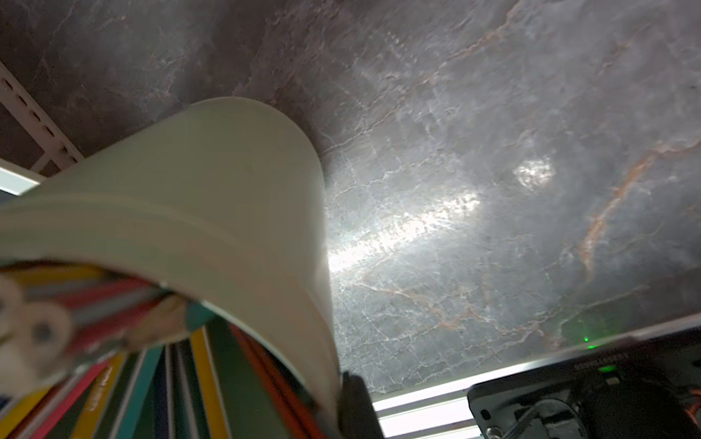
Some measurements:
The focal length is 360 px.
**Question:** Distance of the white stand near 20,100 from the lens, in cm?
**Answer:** 25.7 centimetres.

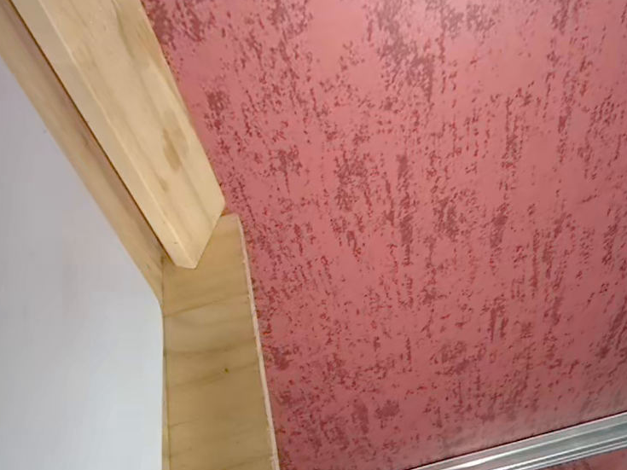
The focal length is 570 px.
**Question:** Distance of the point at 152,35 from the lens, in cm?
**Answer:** 28.1 centimetres.

